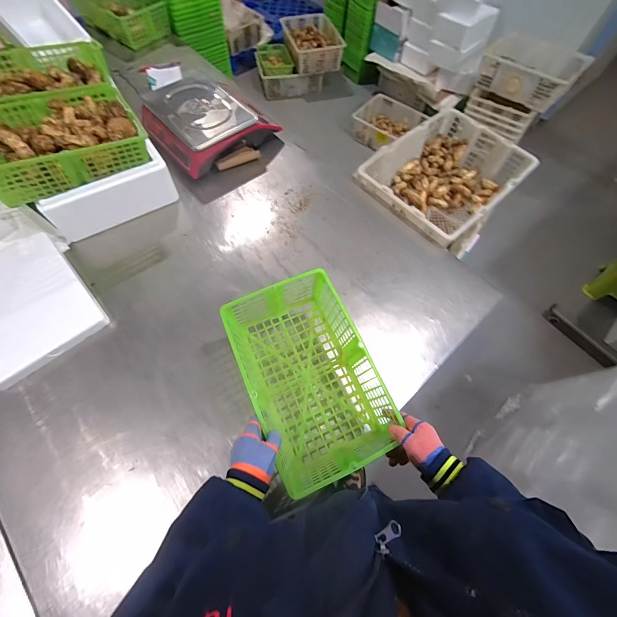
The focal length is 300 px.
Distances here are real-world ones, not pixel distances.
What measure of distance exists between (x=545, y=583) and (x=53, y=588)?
0.689m

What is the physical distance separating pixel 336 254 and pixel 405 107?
184.5cm

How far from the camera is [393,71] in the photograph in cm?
200.5

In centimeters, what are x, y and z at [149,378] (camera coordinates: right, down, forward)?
(-33.1, 14.5, 63.6)

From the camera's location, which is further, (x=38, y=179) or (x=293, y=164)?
(x=293, y=164)

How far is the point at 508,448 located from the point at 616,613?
1023 mm

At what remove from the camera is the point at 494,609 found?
0.555 ft

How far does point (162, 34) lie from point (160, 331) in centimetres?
122.4

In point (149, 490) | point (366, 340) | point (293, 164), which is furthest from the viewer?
point (293, 164)

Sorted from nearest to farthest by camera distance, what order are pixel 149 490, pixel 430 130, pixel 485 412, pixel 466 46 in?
1. pixel 149 490
2. pixel 430 130
3. pixel 485 412
4. pixel 466 46

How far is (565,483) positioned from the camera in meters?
0.818

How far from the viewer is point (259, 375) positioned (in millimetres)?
612

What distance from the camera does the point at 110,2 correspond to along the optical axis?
1.202 meters

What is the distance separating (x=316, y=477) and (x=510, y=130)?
202.9 centimetres

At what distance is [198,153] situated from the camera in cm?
81.3

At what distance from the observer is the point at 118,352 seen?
66.3cm

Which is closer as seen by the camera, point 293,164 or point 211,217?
point 211,217

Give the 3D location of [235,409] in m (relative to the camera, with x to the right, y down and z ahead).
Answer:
(-0.148, 0.203, 0.615)

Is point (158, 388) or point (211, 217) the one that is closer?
point (158, 388)

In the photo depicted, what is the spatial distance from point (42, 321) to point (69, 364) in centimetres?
11.3

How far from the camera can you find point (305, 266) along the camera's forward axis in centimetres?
78.2

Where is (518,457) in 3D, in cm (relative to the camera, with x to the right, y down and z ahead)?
(67.1, 47.9, 97.6)

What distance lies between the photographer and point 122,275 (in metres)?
0.747
